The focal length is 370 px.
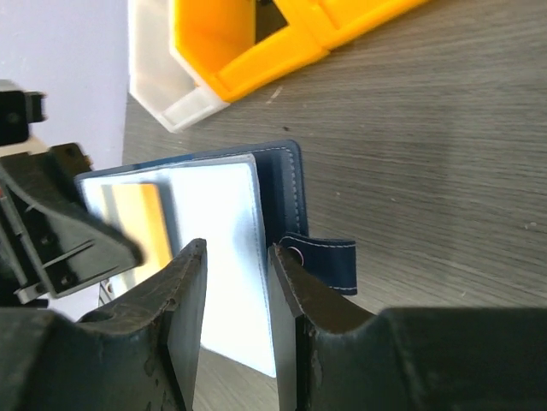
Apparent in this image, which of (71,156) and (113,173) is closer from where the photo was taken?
(113,173)

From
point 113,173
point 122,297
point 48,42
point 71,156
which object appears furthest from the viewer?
point 48,42

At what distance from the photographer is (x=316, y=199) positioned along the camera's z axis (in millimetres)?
287

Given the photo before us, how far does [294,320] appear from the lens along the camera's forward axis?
0.07 meters

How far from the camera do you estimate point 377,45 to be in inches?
9.68

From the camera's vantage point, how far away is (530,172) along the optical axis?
7.17 inches

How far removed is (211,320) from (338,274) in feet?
0.23

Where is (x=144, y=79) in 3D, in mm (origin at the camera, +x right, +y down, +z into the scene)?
(-142, -138, 394)

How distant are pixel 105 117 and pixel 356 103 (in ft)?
1.92

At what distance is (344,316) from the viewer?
0.08 m

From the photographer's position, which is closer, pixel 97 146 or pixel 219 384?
pixel 219 384

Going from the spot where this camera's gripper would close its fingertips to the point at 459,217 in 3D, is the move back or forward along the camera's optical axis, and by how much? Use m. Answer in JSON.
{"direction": "forward", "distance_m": 0.058}

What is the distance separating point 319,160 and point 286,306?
0.21 m

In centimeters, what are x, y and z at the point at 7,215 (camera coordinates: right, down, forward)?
(-17.9, 0.7, 23.3)

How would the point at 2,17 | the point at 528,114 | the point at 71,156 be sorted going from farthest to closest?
the point at 2,17 → the point at 71,156 → the point at 528,114

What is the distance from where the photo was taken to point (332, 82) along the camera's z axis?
0.904 ft

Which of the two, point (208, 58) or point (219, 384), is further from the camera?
point (219, 384)

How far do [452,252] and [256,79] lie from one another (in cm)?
18.6

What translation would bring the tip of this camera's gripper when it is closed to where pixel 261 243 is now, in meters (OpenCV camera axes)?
(0.010, -0.002, 0.002)

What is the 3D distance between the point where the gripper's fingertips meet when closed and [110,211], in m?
0.10

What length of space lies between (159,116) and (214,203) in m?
0.28

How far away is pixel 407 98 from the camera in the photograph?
0.754 ft

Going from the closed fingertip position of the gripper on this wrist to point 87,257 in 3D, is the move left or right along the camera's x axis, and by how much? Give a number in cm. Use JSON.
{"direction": "left", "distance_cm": 10.2}

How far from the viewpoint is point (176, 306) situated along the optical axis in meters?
0.08

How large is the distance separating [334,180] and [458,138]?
8.9cm

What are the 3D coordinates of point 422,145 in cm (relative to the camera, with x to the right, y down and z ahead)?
(8.6, -3.5, 22.3)

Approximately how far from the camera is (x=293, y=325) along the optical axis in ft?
0.24
